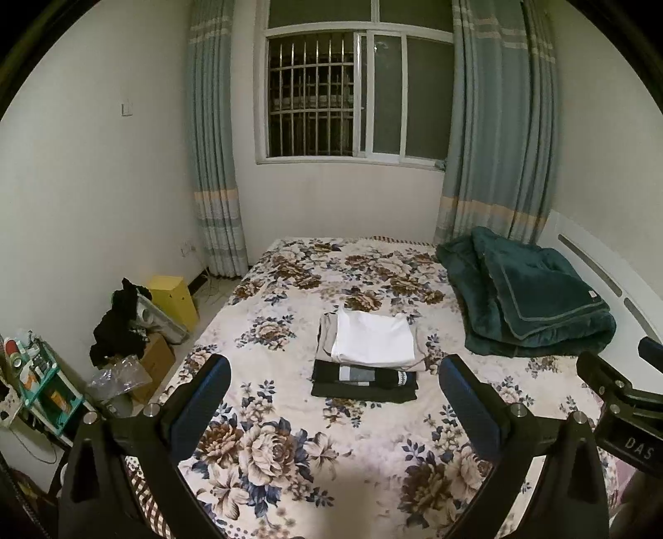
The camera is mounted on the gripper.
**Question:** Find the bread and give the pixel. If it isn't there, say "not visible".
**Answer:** not visible

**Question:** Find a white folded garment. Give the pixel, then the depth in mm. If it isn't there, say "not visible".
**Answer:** <373, 338>, 688 millimeters

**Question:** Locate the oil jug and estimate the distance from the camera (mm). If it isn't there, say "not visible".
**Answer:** not visible

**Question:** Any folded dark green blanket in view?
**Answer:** Yes.

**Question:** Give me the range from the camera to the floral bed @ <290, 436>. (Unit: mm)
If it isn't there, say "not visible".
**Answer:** About 597 millimeters.

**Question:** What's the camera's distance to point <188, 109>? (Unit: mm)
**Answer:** About 1456 millimeters.

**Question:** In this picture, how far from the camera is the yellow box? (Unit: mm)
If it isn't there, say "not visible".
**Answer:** About 1400 millimeters.

